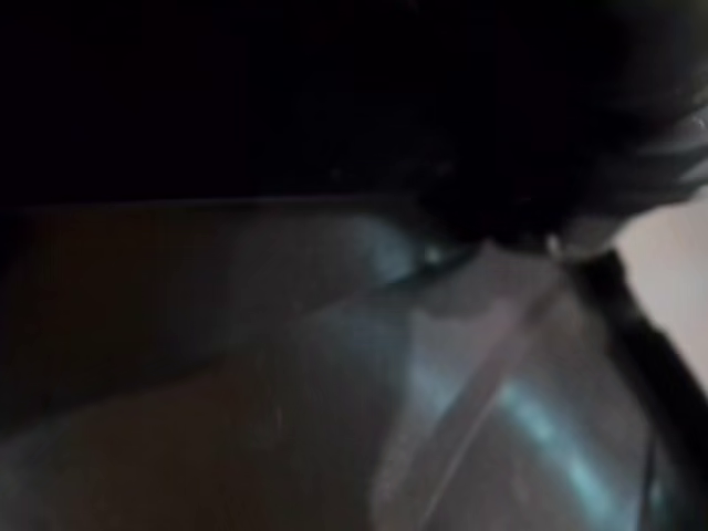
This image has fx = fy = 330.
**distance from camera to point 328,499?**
approximately 2.4 in

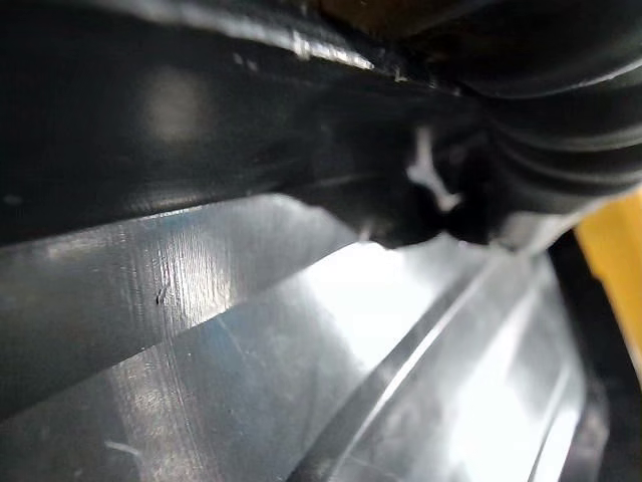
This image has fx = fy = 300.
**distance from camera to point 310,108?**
approximately 2.4 in

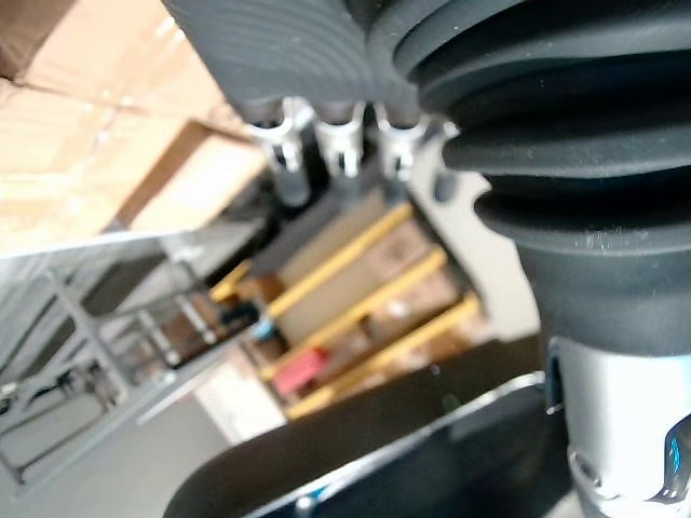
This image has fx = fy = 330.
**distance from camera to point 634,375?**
approximately 2.9 in

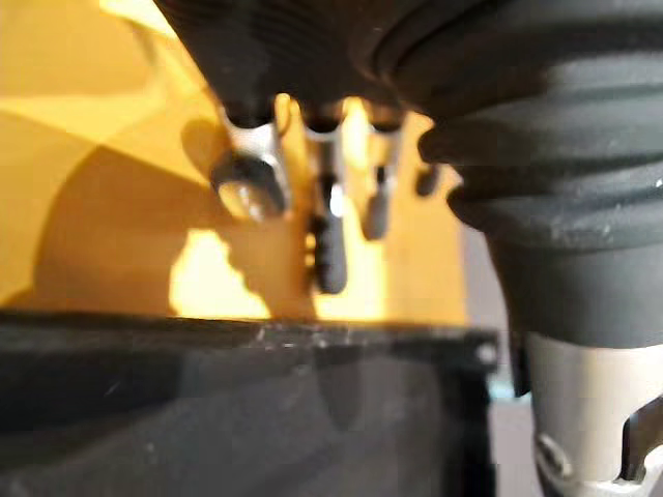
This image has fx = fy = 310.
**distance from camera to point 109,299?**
approximately 3.6 in

